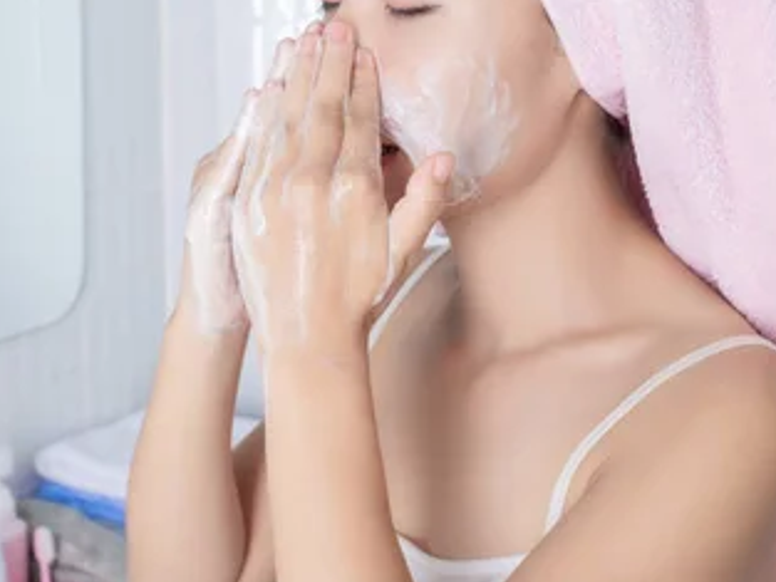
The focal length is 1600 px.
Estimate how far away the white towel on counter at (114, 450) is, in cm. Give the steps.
Opposite edges: (59, 483), (240, 415)
Real size ≈ 19.5 cm
Size in pixels = sqrt((240 - 59)^2 + (483 - 415)^2) = 193 px
Distance from the camera = focal length * real size / size in pixels = 1600 * 19.5 / 193 = 161.7 cm
